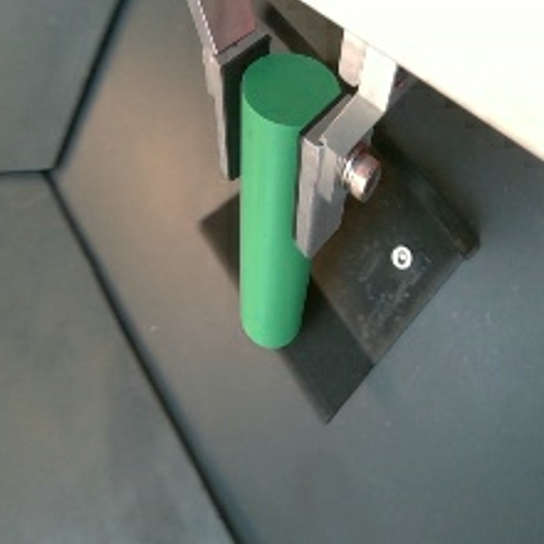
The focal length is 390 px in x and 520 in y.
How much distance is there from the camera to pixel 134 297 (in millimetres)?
326

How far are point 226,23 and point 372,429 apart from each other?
7.51 inches

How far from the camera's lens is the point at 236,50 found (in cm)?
12.8

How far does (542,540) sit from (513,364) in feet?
0.22

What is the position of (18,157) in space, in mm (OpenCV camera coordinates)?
(-239, -81, 352)

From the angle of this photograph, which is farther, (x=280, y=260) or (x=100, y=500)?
(x=100, y=500)

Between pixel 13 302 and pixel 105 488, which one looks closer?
pixel 105 488

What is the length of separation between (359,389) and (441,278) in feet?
0.23

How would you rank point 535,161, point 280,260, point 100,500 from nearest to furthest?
1. point 280,260
2. point 535,161
3. point 100,500

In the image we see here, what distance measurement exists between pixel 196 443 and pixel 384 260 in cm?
18.3

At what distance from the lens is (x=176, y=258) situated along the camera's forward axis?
11.88 inches

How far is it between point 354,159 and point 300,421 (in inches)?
7.35

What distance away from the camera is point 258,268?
16.1cm

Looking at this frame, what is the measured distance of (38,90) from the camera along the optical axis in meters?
0.33

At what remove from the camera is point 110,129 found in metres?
0.33

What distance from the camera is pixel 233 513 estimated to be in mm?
291

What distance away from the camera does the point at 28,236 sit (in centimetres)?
34.4

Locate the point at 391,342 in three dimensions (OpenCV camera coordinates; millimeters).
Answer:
(68, 30, 223)

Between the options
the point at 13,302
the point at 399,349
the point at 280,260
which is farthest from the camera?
the point at 13,302

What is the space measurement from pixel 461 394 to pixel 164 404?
22.0cm

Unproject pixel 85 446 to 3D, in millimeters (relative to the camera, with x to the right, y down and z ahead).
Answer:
(-143, 100, 290)

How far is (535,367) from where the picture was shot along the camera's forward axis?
0.646 ft

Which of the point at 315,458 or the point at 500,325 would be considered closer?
the point at 500,325
